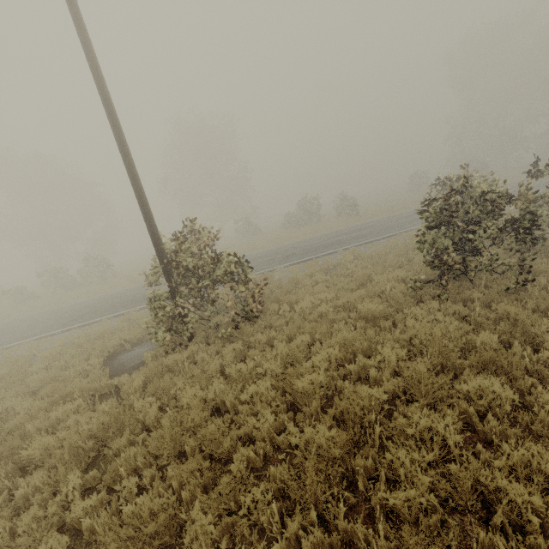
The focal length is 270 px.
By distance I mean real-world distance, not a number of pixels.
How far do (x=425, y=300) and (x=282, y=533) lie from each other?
6559 mm

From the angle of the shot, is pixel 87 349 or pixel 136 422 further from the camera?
pixel 87 349

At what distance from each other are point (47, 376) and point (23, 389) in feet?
1.98

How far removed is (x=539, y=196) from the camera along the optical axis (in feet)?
25.4

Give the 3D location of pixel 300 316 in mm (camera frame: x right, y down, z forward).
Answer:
(781, 1268, 8195)

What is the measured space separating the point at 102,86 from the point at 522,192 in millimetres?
9977

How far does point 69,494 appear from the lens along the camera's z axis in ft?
13.8

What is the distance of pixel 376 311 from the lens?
22.9 feet

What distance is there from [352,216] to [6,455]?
2669 centimetres

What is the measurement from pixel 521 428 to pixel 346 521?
2810mm

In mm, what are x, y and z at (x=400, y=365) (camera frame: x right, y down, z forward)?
(2416, 1756, 5277)

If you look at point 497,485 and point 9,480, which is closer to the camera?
point 497,485

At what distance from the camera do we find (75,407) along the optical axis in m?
6.25

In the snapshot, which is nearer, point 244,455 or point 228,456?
point 244,455

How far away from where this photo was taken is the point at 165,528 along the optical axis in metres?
3.63

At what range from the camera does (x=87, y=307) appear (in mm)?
16156

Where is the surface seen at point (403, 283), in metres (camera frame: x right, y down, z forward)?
(4.16, 0.29, 8.85)

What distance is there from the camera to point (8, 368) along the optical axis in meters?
8.97

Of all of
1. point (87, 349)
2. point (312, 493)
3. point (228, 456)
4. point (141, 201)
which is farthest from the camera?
point (87, 349)

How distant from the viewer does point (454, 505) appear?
2.88 m

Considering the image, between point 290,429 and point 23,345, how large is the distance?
14.0 m

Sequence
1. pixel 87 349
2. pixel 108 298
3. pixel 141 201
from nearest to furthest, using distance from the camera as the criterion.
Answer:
pixel 141 201 < pixel 87 349 < pixel 108 298
